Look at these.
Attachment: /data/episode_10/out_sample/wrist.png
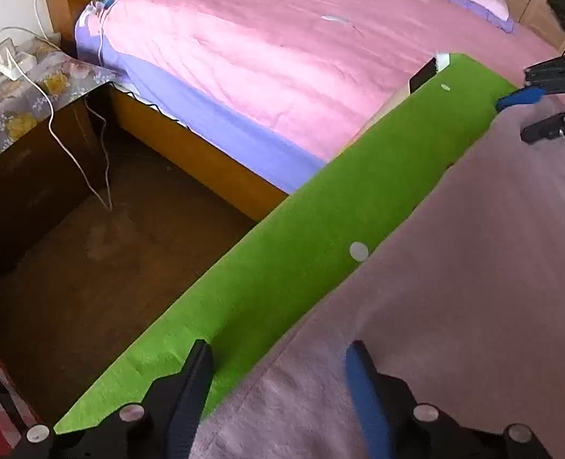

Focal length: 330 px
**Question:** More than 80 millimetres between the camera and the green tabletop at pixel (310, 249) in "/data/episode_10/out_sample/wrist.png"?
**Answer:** Yes

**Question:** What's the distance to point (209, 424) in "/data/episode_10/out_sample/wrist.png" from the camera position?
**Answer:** 101 millimetres

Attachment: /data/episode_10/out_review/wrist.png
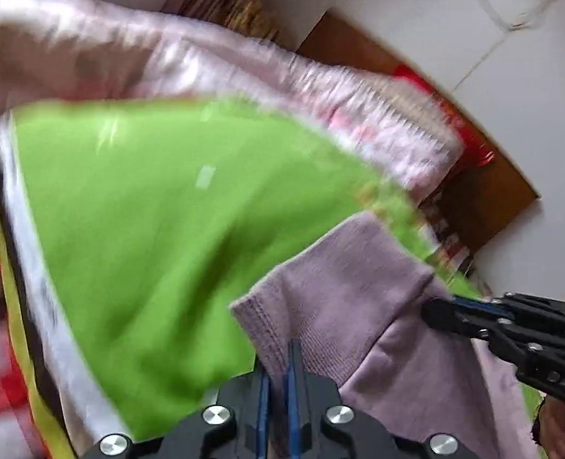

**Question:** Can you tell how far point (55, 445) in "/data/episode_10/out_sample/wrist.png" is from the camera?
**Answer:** 54 millimetres

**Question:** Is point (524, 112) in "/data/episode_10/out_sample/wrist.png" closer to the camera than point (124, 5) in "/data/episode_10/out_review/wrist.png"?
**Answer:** Yes

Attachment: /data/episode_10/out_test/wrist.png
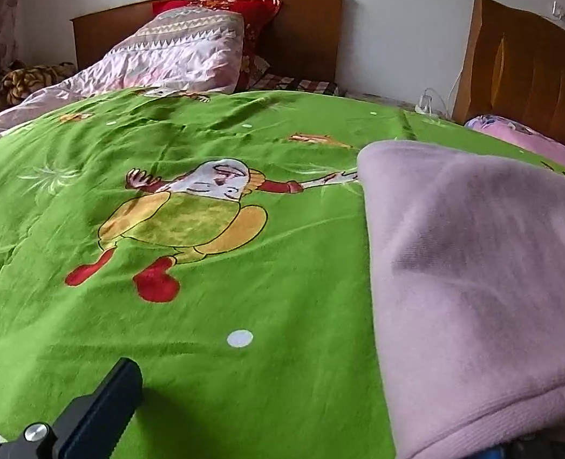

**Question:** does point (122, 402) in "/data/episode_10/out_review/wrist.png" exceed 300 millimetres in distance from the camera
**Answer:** No

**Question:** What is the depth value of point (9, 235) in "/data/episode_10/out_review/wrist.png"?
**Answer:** 186 millimetres

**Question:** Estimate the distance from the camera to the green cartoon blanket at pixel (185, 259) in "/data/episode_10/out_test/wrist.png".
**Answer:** 162 millimetres

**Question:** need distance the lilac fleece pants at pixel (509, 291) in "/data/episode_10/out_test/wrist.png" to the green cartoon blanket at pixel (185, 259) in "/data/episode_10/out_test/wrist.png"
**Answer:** 144 millimetres

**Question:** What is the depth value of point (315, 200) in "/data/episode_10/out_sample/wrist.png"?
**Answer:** 172 millimetres

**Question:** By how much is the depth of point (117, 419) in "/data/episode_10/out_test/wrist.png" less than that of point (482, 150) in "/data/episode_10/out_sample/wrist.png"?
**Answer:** 117 millimetres

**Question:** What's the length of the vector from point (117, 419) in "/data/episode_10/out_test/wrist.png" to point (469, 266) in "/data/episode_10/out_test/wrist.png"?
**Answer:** 131 millimetres

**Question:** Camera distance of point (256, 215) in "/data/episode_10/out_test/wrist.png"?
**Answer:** 197 millimetres

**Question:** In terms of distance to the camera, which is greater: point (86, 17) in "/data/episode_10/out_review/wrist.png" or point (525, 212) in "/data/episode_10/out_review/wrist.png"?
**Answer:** Point (525, 212) in "/data/episode_10/out_review/wrist.png"

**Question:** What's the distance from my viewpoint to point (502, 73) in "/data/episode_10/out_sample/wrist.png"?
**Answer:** 592 millimetres

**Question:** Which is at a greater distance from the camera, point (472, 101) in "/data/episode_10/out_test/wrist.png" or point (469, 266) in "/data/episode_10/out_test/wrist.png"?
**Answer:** Point (472, 101) in "/data/episode_10/out_test/wrist.png"

